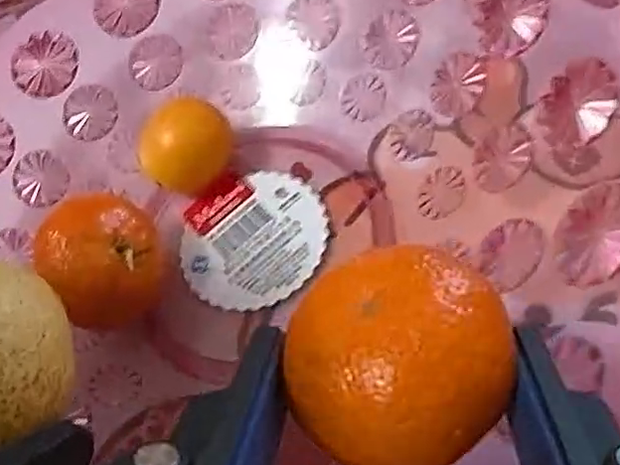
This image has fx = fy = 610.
Operator: If this photo were turned upside down, would the orange at column 400, row 361 show up to the left or right of the tangerine at column 97, row 261?
Robot: left
Operator: Someone faces the lens and wants the orange at column 400, row 361. Starting from the tangerine at column 97, row 261, which way should they reach, their left or right?
Robot: left
Operator: Raising the minimum range of a depth filter until one of the tangerine at column 97, row 261 or the orange at column 400, row 361 is dropped, which goes first?
Robot: the orange
